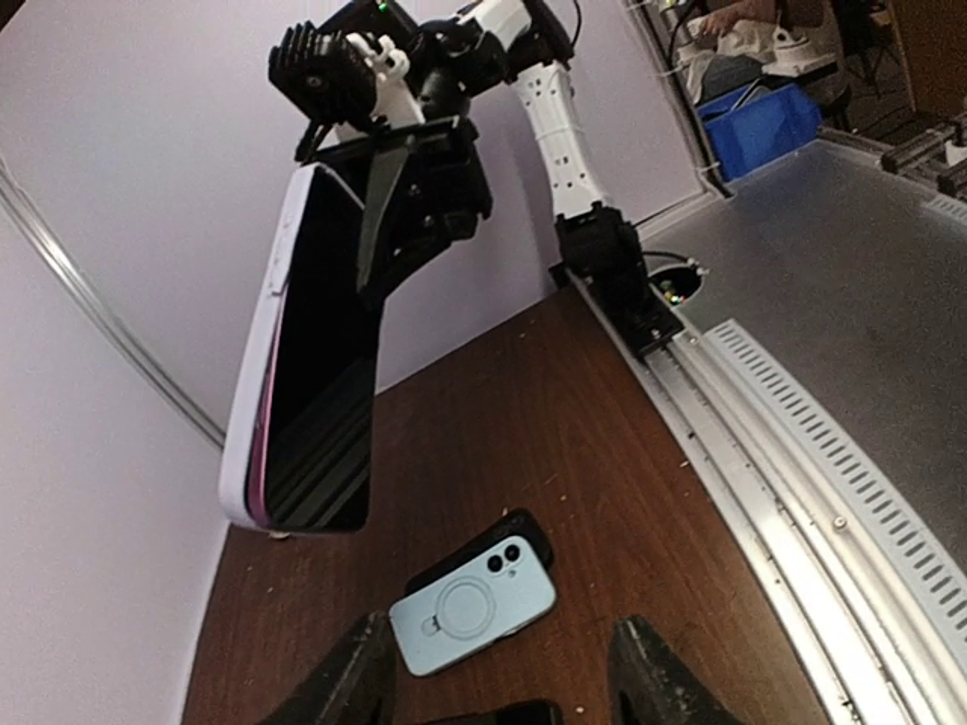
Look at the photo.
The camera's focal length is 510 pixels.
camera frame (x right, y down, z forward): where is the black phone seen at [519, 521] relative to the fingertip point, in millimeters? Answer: 19, 82, 372
